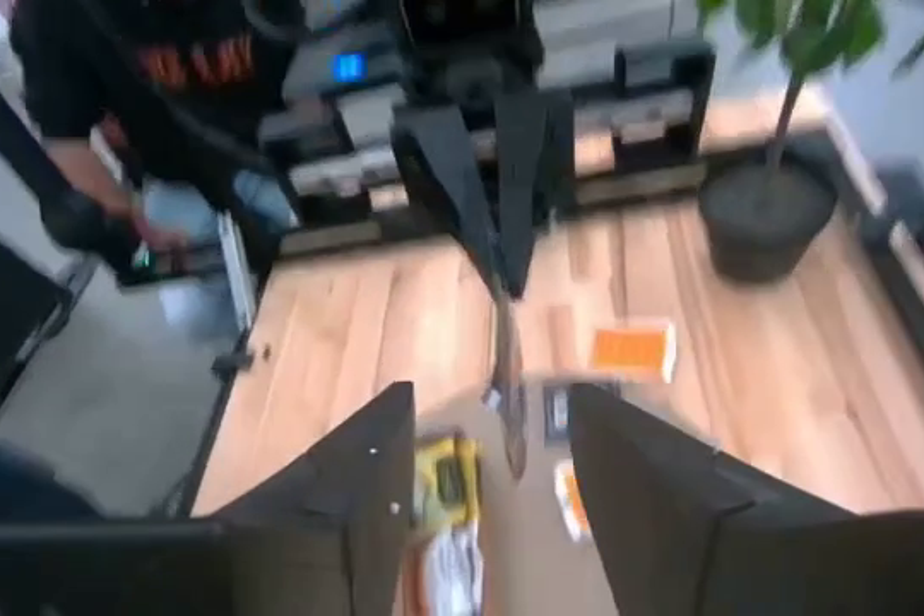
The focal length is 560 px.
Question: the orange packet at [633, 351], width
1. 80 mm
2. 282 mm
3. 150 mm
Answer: 1

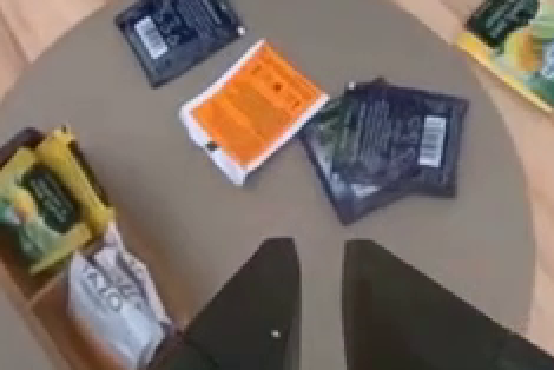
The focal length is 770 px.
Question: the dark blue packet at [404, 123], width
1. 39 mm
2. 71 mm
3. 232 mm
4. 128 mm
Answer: 2

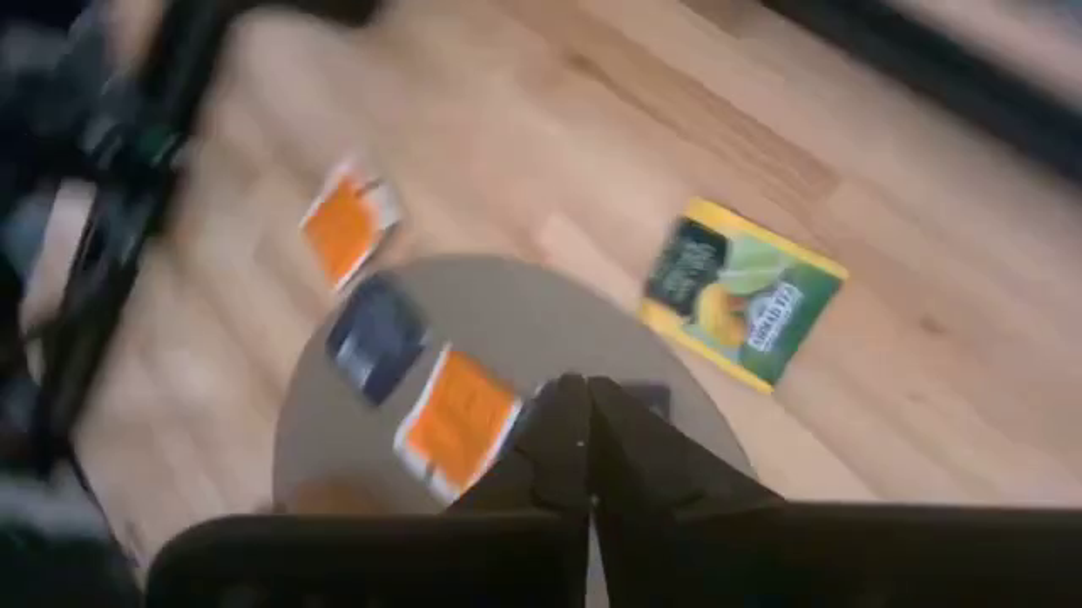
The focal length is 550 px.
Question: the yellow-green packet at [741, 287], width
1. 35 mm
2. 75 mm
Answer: 2

